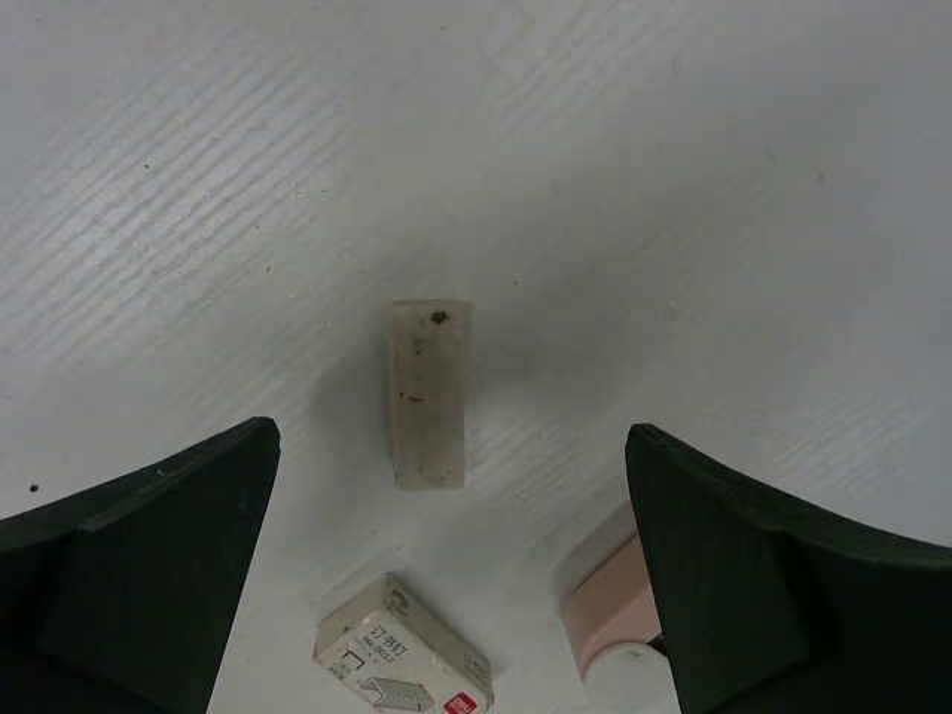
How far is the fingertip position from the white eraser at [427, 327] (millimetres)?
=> 28 millimetres
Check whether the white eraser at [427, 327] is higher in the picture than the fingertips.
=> yes
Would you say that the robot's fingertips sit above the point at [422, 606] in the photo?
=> yes
